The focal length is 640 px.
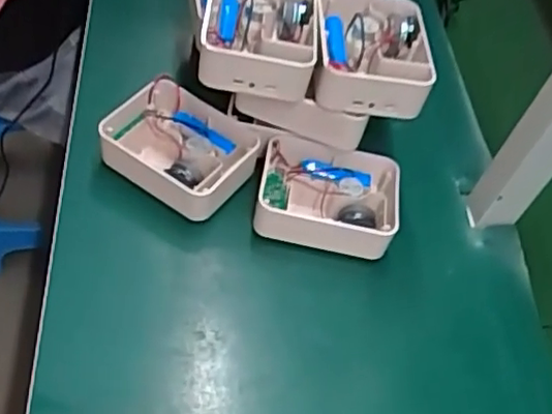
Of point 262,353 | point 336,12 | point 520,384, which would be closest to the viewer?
point 262,353

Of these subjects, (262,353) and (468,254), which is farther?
(468,254)

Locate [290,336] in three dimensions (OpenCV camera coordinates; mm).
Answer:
(12, 111, 538)

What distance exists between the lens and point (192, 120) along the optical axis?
2.104 ft

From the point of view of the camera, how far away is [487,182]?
2.095 ft

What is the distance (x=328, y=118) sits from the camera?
0.608m

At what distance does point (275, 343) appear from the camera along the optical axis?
21.02 inches

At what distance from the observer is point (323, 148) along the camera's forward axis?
63.6 cm

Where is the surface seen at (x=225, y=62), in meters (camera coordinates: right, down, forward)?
(-0.044, -0.119, 0.568)

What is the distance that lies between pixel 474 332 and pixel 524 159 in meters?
0.160

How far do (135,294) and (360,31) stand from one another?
31.8 cm

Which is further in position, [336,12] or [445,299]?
[336,12]

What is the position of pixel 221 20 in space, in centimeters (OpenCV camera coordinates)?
(-4.9, -16.1, 59.9)

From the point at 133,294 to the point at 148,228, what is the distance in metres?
0.067

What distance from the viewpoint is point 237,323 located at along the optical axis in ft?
1.782

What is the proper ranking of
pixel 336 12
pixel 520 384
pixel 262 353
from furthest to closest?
1. pixel 336 12
2. pixel 520 384
3. pixel 262 353

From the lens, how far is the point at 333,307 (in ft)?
1.852

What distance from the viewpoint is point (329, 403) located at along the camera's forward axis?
0.505 metres

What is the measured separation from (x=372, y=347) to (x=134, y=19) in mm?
584

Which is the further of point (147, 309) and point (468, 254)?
point (468, 254)

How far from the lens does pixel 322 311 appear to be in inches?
22.06

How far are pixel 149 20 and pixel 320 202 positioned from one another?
441 mm

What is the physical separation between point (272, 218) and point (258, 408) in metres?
0.171
